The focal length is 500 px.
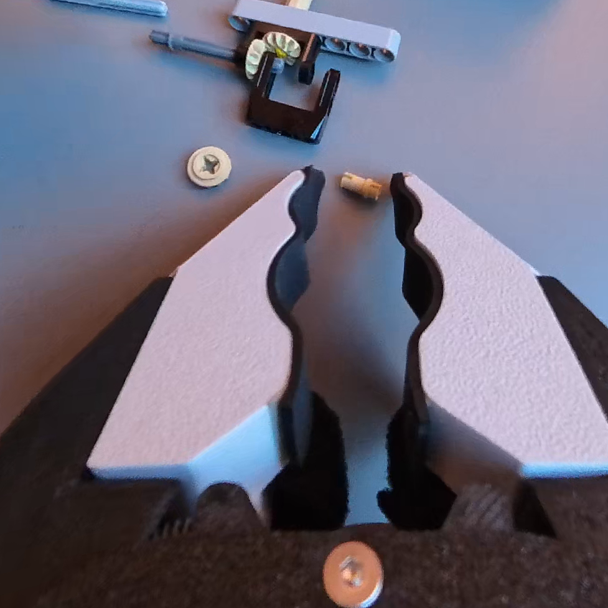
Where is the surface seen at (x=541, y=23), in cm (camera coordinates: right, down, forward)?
(8.2, -9.7, 15.2)

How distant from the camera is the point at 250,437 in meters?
0.07

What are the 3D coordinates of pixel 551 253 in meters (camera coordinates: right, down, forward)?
(0.076, -0.016, 0.144)

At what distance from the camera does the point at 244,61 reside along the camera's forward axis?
0.15 metres

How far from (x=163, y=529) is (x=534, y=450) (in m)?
0.05

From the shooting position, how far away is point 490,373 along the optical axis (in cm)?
7.5

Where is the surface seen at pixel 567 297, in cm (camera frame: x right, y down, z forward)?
(4.7, -0.1, 8.5)

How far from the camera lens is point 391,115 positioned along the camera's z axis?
0.15 metres

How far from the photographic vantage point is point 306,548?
0.06 m

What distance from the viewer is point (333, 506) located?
0.464 ft

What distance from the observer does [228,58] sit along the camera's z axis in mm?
151

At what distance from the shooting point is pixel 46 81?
16.1 centimetres

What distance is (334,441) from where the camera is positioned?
143 mm
